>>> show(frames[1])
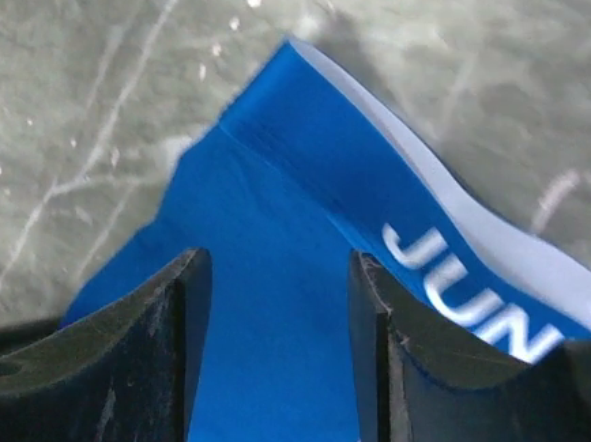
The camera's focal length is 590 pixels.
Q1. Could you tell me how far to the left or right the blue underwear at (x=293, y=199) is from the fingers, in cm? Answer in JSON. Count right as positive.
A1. {"right_cm": 0.3}

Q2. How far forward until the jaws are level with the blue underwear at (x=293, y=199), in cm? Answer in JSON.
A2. {"result_cm": 3.4}

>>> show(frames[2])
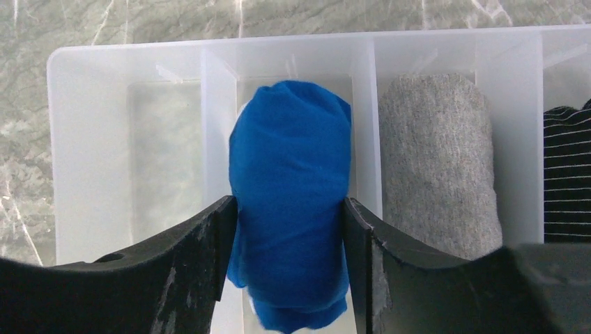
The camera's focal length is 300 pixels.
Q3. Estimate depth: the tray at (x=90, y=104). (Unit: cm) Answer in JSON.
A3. {"result_cm": 15.8}

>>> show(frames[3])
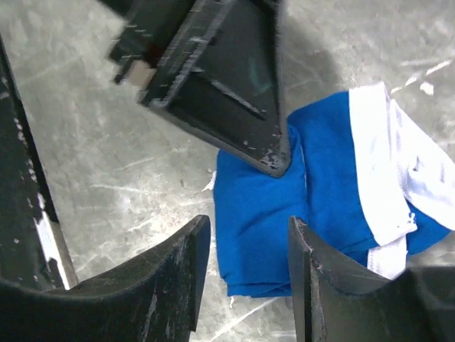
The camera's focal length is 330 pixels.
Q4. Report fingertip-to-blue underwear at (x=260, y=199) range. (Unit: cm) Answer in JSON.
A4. {"result_cm": 2.9}

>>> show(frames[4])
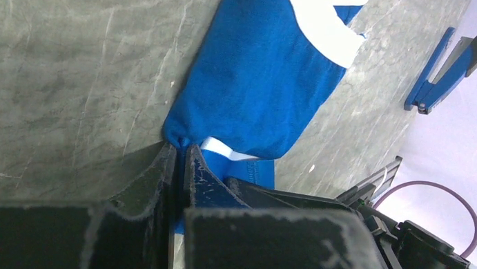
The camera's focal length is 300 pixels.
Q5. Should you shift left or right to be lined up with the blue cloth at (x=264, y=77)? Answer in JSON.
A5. {"result": "right"}

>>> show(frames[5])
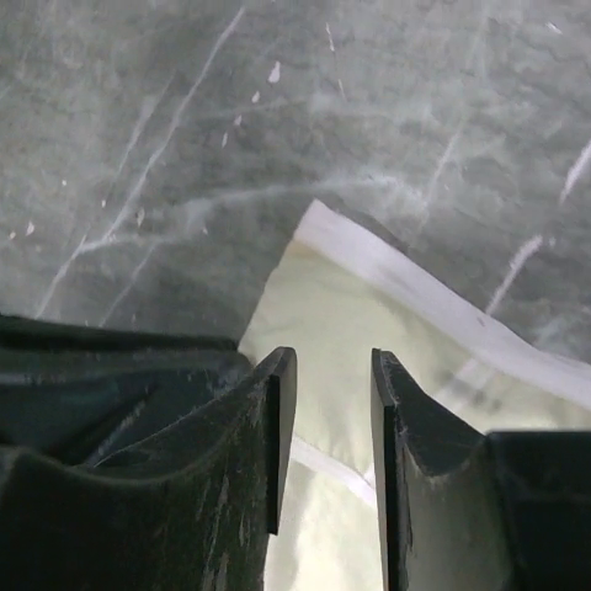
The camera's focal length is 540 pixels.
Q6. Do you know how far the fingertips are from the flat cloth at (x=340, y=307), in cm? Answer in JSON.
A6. {"result_cm": 4.3}

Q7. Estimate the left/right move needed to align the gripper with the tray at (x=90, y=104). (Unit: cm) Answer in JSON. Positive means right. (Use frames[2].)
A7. {"right_cm": -10.5}

